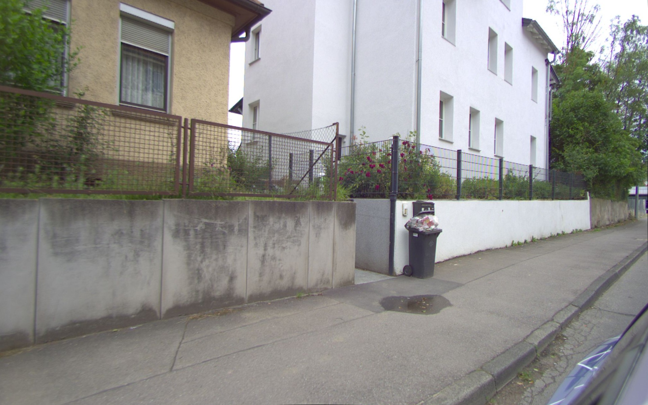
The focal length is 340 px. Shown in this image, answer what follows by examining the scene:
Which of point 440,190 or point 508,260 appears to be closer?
point 508,260

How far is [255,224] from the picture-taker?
13.8 ft

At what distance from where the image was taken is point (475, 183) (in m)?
10.5

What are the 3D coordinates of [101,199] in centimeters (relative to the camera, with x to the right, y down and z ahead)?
(-202, 1, 311)

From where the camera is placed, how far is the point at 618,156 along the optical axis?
55.5ft

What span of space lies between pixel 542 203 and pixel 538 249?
129 inches

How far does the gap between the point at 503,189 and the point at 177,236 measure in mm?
10139

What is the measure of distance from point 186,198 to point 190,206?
0.61 ft

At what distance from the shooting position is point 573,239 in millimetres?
11425

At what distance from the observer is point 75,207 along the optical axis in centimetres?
300

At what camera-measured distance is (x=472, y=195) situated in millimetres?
9419

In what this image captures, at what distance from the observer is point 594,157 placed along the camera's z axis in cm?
1672

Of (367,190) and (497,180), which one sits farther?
(497,180)

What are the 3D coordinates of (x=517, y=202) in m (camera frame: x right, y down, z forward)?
(5.96, 0.11, 10.07)

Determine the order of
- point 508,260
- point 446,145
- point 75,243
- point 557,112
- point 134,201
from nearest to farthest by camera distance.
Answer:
point 75,243 < point 134,201 < point 508,260 < point 446,145 < point 557,112

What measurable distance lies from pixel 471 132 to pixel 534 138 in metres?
6.05

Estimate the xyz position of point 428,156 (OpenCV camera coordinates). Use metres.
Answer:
(2.47, -0.93, 7.64)

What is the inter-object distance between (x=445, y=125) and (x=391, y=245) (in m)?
5.60

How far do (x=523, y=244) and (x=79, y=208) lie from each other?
1080 centimetres

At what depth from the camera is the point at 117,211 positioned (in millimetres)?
3214

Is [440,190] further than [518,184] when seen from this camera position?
No

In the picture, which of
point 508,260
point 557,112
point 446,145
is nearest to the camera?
point 508,260

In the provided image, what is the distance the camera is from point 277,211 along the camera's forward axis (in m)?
4.42
